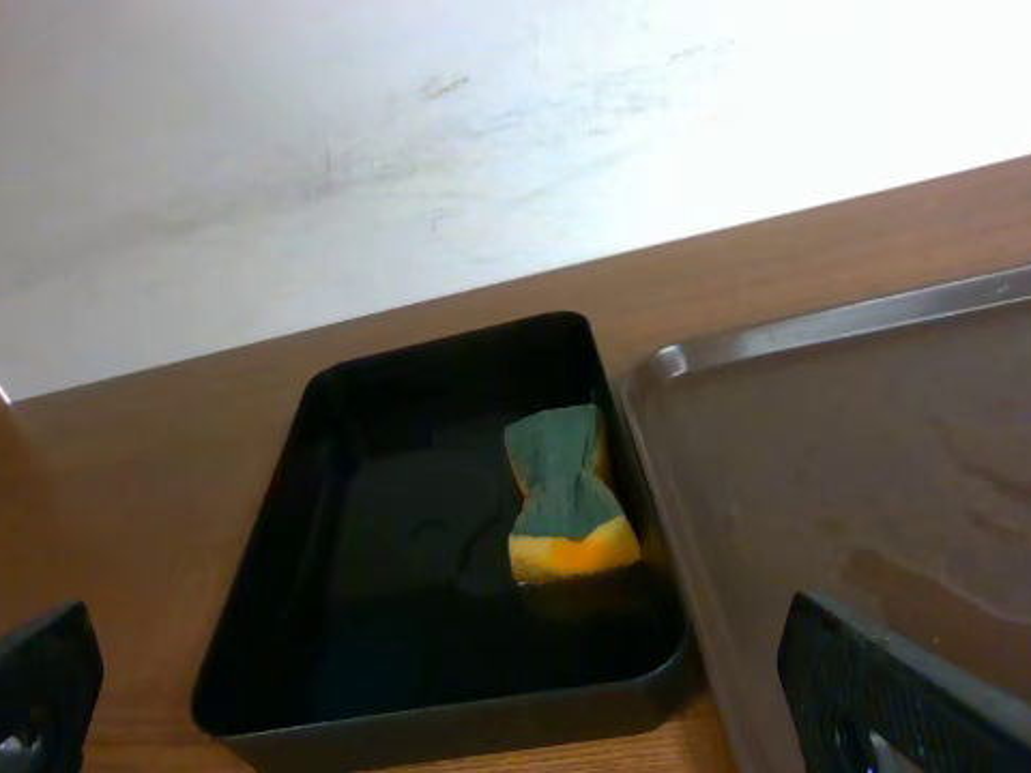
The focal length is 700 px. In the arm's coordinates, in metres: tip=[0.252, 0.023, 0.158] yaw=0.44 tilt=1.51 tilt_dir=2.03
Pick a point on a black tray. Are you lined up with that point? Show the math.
Black tray: at (391, 662)
Going straight down, the gripper lands: below the picture
Error right in the picture ≈ -0.069 m
Error up in the picture ≈ 0.137 m
Picture right, in the arm's axes = (cos(yaw), sin(yaw)) = (cos(0.44), sin(0.44)) = (0.905, 0.426)
Picture up, in the arm's axes = (-sin(yaw), cos(yaw)) = (-0.426, 0.905)
Move = error right · picture right + error up · picture up = -0.069 · (0.905, 0.426) + 0.137 · (-0.426, 0.905) = (-0.121, 0.095) m
Goal = tip + move = (0.252, 0.023) + (-0.121, 0.095) = (0.131, 0.118) m
Distance to move = √((-0.121)² + 0.095²) = 0.154 m
Lined up (within 0.02 m)? 0.154 ≥ 0.02, so no
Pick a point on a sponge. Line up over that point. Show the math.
Sponge: at (574, 537)
Going straight down, the gripper lands: below the picture
Error right in the picture ≈ 0.021 m
Error up in the picture ≈ 0.162 m
Picture right, in the arm's axes = (cos(yaw), sin(yaw)) = (cos(0.44), sin(0.44)) = (0.905, 0.426)
Picture up, in the arm's axes = (-sin(yaw), cos(yaw)) = (-0.426, 0.905)
Move = error right · picture right + error up · picture up = 0.021 · (0.905, 0.426) + 0.162 · (-0.426, 0.905) = (-0.050, 0.156) m
Goal = tip + move = (0.252, 0.023) + (-0.050, 0.156) = (0.202, 0.179) m
Distance to move = √((-0.050)² + 0.156²) = 0.164 m
Lined up before moving (within 0.02 m)? 0.164 ≥ 0.02, so no
